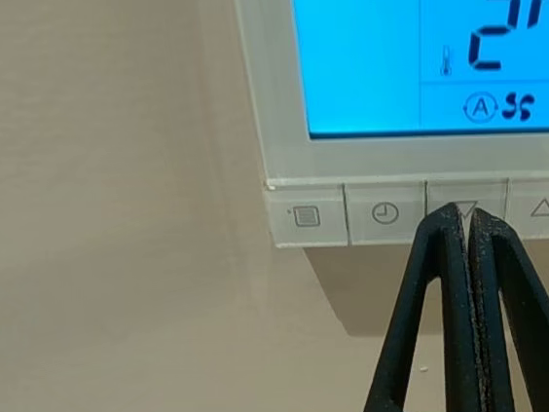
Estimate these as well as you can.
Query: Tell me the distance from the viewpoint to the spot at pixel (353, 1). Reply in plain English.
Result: That's 107mm.
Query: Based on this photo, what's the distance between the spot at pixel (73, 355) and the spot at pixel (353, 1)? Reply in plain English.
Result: Somewhere around 134mm.
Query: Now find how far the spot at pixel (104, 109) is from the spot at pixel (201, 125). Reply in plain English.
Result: Approximately 21mm.
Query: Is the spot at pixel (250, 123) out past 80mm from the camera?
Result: yes
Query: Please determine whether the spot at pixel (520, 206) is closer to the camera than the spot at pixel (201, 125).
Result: yes
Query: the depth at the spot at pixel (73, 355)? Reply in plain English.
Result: I'd estimate 193mm.
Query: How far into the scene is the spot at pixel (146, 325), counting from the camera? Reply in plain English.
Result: Close to 183mm.
